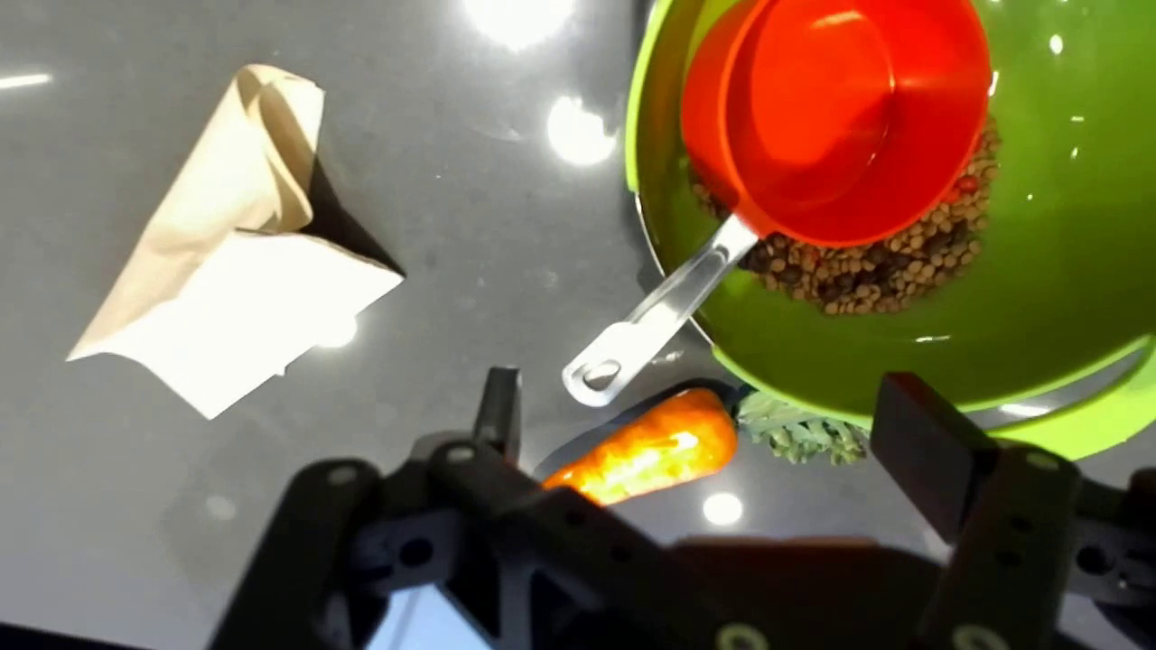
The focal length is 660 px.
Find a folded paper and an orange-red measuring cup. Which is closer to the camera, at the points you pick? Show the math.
Folded paper: at (199, 235), depth ≈ 29.6 cm
Orange-red measuring cup: at (841, 98), depth ≈ 25.6 cm
Depths: 25.6 < 29.6
Closer to the camera: orange-red measuring cup
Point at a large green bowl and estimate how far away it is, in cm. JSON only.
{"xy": [1076, 235], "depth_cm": 24.6}
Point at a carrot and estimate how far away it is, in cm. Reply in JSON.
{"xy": [667, 443], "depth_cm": 30.6}
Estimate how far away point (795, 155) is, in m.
0.263
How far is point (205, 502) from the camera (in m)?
0.416
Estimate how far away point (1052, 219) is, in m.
0.253
